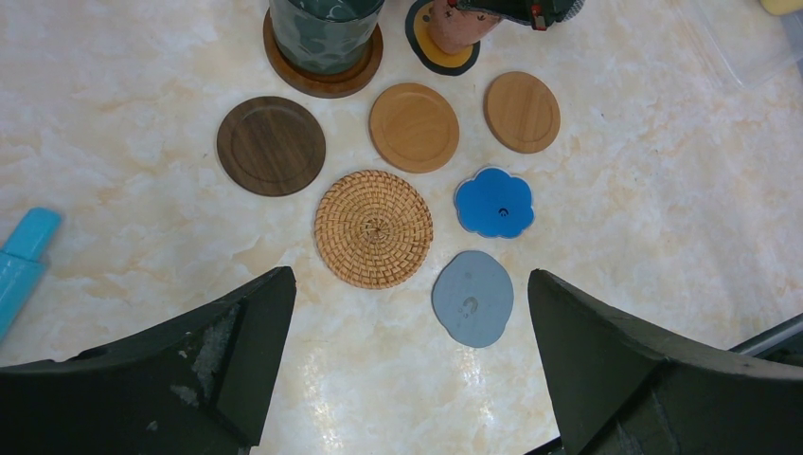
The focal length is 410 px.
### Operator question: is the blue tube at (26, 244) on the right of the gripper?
no

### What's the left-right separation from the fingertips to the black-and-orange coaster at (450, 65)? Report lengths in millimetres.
Roughly 42 millimetres right.

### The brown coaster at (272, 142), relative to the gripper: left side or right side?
I'm going with left.

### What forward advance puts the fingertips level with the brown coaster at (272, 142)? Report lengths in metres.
0.203 metres.

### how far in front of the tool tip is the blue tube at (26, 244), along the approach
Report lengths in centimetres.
About 8.8 centimetres along the axis.

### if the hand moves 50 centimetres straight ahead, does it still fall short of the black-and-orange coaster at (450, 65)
no

